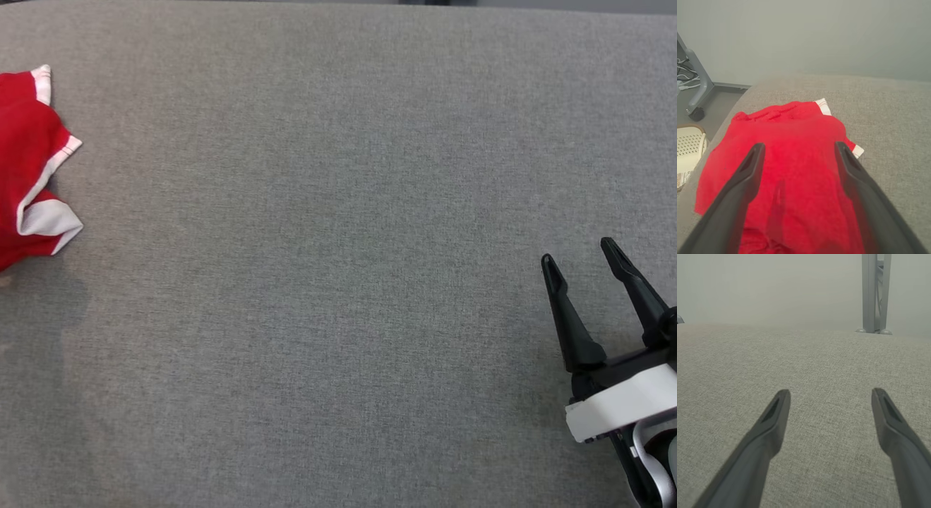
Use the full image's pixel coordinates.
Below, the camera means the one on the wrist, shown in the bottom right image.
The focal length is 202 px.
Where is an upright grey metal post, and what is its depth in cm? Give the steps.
Position in the image: (872, 275)
Endpoints: (862, 273), (889, 273)
Span in the image = 889 − 862 = 27 px
Real span ≈ 7.3 cm
Depth = focal length × real span / span in the image = 202 × 7.3 / 27 = 54.6 cm
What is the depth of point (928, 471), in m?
0.06
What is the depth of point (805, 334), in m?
0.36
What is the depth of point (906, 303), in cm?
55.1
